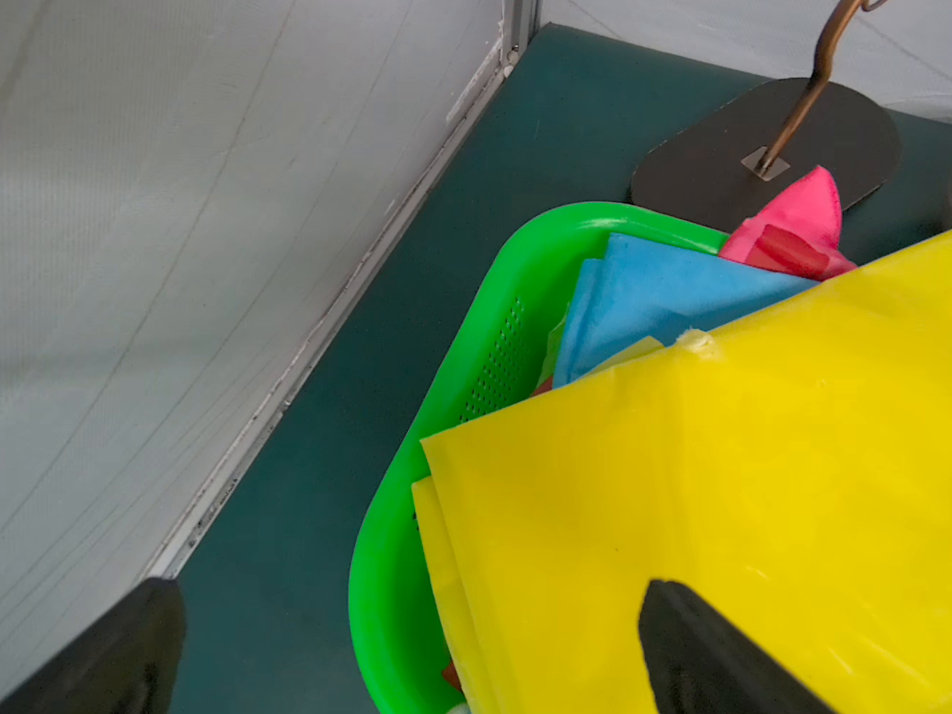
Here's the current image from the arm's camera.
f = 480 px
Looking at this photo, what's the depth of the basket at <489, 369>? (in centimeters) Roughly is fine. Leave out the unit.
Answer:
26
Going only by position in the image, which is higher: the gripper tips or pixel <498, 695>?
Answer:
the gripper tips
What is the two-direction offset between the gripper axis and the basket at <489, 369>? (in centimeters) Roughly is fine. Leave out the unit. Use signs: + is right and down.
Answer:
[4, 4]
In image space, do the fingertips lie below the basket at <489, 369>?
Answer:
yes
